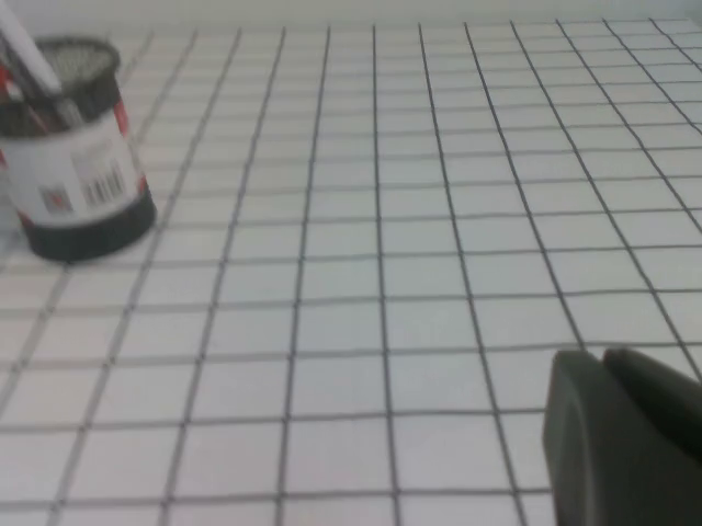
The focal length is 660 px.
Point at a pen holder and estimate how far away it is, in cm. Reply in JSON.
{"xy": [79, 189], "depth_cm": 38.9}
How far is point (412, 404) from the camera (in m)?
0.307
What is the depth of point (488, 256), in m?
0.389
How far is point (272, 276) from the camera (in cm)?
38.9
